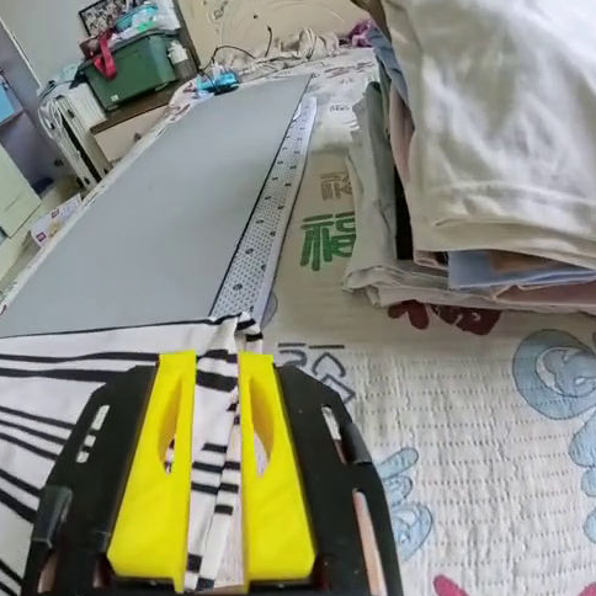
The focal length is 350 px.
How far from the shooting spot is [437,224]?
0.252 metres

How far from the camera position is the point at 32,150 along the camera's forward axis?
96.03 inches

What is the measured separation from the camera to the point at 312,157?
2.223 feet

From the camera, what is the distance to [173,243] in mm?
550

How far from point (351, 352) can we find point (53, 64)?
3.006 m

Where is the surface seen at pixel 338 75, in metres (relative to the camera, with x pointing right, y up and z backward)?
(0.193, 0.858, -1.244)

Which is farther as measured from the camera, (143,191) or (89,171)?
(89,171)

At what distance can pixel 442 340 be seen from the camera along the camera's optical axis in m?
0.335

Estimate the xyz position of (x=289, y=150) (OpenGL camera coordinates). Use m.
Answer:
(-0.006, 0.310, -0.720)

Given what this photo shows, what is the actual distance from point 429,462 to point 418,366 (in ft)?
0.301

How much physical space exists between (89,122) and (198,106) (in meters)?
1.087

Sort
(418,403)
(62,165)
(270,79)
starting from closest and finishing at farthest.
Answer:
(418,403) → (270,79) → (62,165)

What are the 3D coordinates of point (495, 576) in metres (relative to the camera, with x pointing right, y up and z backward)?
(0.159, -0.186, -0.184)

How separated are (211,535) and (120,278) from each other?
42.3cm

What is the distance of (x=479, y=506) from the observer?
22.3 cm

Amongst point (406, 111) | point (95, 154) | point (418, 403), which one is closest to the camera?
point (418, 403)

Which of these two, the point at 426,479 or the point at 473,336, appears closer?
the point at 426,479

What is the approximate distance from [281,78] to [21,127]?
2.508 m

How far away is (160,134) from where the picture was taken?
120.3cm

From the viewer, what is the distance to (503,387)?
289 mm

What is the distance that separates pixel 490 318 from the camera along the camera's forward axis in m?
0.343

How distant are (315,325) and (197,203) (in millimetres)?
388

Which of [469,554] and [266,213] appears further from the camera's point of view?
[266,213]
